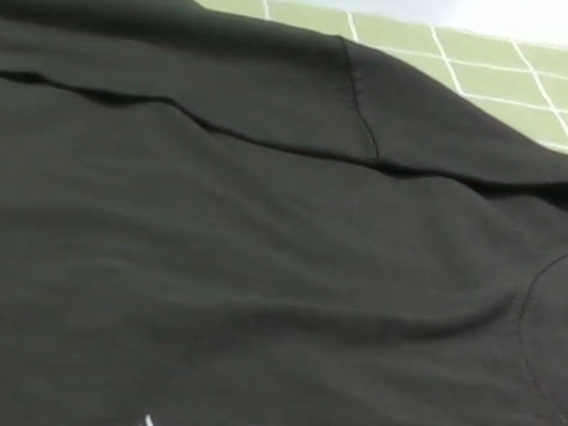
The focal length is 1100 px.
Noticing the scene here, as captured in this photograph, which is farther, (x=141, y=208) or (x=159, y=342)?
(x=141, y=208)

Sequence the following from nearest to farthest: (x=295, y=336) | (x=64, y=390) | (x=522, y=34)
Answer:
1. (x=64, y=390)
2. (x=295, y=336)
3. (x=522, y=34)

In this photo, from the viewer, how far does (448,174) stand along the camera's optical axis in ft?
1.652

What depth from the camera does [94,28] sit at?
0.534 metres

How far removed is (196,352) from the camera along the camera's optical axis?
1.179 ft

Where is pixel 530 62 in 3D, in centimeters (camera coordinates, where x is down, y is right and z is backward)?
(-8.4, 13.7, -64.7)

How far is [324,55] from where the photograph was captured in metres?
0.554

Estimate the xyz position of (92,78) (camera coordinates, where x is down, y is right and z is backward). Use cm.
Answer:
(-6.1, -8.6, -49.6)

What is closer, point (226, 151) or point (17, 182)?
point (17, 182)

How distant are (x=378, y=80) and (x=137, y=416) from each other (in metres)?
0.272

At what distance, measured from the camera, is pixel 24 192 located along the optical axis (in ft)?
1.340

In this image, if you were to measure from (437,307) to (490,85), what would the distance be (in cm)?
22.2

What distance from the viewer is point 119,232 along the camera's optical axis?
0.404m

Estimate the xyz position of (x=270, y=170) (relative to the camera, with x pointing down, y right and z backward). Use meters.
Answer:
(-0.018, -0.006, -0.473)

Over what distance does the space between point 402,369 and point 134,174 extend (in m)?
0.136

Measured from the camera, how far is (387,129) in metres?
0.524

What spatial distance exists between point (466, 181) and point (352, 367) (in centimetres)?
15.8

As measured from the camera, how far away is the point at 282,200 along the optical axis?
0.454 m

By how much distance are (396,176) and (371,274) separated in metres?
0.084

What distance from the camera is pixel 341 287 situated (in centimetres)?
41.5

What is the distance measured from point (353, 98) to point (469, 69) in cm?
10.1

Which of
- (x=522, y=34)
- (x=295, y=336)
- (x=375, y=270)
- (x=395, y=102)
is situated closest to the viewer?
(x=295, y=336)

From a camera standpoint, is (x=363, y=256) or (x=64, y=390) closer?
(x=64, y=390)
